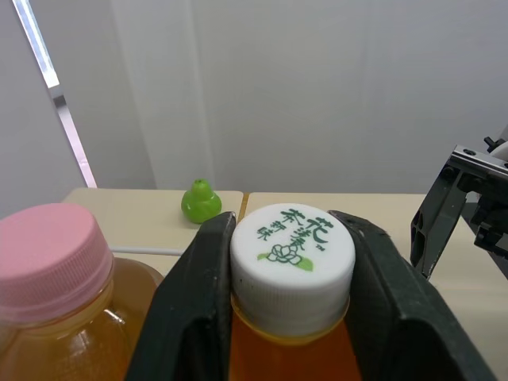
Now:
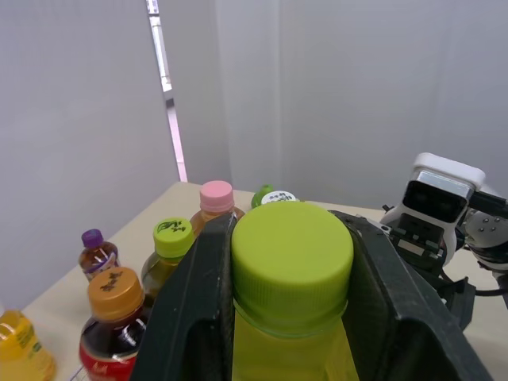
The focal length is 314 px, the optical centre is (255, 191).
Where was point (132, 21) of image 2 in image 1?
out of view
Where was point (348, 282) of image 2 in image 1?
on the gripper
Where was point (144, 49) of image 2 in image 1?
out of view
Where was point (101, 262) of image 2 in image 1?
out of view
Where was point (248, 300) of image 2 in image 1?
on the gripper
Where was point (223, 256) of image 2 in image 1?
on the gripper
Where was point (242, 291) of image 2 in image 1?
on the gripper
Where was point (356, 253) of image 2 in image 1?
on the gripper
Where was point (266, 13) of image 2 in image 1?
out of view
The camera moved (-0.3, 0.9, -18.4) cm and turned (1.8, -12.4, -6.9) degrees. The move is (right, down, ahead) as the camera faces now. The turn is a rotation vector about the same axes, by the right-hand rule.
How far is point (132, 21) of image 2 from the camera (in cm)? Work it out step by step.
In image 1: out of view, so can't triangulate
Estimated depth ≈ 78.4 cm
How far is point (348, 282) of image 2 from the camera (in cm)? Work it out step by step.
In image 1: it moves with the camera, so can't triangulate
Estimated depth ≈ 7.8 cm
